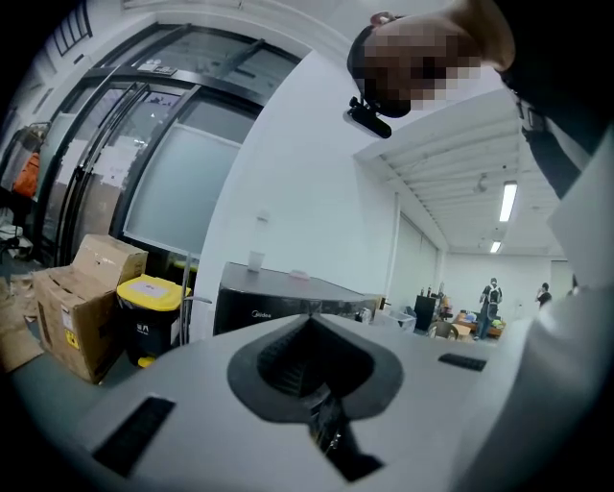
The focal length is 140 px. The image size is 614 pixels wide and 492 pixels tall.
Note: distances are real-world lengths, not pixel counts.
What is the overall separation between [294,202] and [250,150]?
0.57 m

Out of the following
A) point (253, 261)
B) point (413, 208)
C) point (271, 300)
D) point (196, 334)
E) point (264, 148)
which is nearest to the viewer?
point (271, 300)

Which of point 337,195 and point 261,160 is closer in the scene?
point 261,160

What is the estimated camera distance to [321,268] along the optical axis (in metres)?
1.37

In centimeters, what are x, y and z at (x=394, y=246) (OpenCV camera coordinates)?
(131.3, 2.5, 201.1)

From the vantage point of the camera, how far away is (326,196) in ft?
4.56

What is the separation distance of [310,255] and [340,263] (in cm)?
37.5

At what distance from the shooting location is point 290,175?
1.20 metres

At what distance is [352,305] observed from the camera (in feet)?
1.50

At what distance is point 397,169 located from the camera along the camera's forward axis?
182.8cm

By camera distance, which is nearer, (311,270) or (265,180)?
(265,180)

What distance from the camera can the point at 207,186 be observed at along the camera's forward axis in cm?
112.3

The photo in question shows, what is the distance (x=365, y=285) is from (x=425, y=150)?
1895 millimetres

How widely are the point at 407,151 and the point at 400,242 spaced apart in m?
1.61

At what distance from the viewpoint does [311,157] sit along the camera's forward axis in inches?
51.19

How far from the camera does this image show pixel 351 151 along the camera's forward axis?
1585 millimetres

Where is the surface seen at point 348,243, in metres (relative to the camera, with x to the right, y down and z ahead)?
(0.439, -0.013, 1.543)
